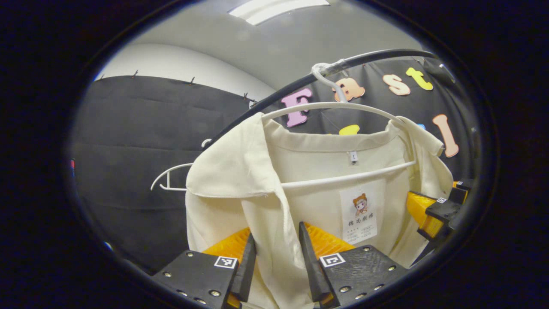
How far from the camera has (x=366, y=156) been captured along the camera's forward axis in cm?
14.4

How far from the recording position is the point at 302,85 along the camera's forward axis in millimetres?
205

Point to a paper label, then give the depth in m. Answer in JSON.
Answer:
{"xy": [360, 212], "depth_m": 0.131}

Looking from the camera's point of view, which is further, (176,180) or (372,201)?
(176,180)

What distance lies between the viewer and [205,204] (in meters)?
0.12

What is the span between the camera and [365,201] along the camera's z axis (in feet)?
0.43

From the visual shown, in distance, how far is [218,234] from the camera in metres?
0.11

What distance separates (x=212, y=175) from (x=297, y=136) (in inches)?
3.86

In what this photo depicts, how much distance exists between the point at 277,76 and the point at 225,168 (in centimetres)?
337.1

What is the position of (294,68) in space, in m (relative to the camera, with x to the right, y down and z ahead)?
(0.452, -2.187, 2.363)

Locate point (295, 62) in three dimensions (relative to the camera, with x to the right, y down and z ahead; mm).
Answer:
(442, -2225, 2182)

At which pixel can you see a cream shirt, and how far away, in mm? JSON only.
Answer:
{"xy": [231, 171], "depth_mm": 119}

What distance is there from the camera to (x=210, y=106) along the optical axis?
1.07 meters

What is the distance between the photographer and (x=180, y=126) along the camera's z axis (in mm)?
795

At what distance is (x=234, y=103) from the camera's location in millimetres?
1311

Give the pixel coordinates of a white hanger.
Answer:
(326,105)

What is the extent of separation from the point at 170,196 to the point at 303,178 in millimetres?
828

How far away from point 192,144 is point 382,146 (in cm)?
99.7

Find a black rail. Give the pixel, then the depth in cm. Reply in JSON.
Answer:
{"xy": [274, 97], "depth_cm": 24.3}

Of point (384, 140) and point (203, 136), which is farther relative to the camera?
point (203, 136)

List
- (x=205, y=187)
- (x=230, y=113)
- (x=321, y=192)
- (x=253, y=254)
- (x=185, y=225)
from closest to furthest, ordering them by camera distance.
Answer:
(x=253, y=254)
(x=205, y=187)
(x=321, y=192)
(x=185, y=225)
(x=230, y=113)
